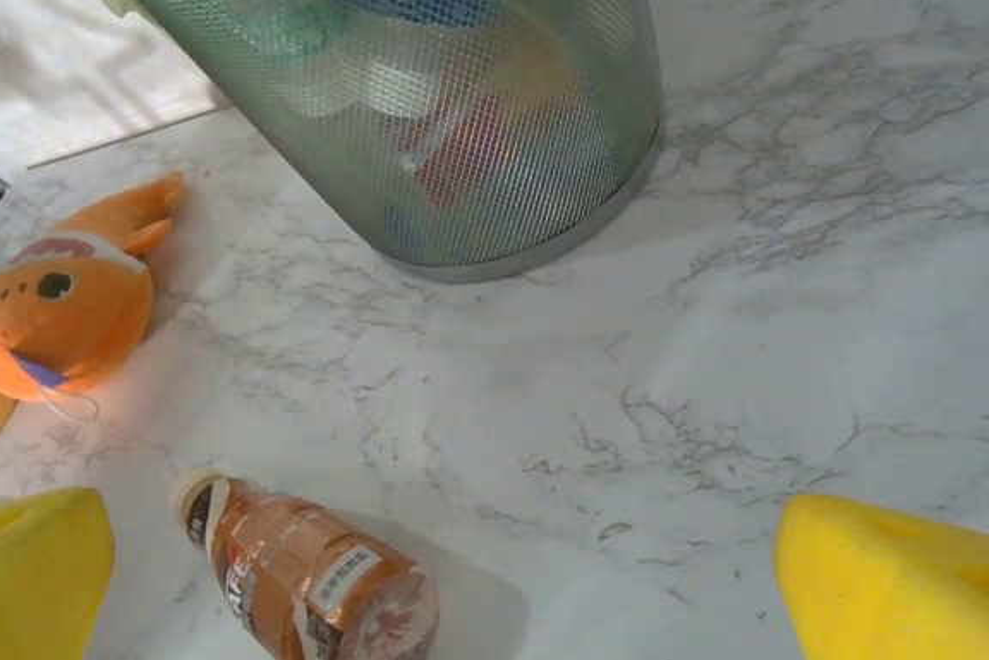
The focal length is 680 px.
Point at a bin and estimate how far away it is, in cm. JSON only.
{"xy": [423, 19], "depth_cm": 25.3}
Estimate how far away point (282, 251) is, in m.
0.485
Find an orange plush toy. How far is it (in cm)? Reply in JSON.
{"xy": [55, 322], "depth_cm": 41.6}
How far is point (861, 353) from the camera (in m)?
0.280
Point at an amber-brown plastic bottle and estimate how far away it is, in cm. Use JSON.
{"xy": [333, 604], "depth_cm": 24.3}
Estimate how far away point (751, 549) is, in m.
0.255
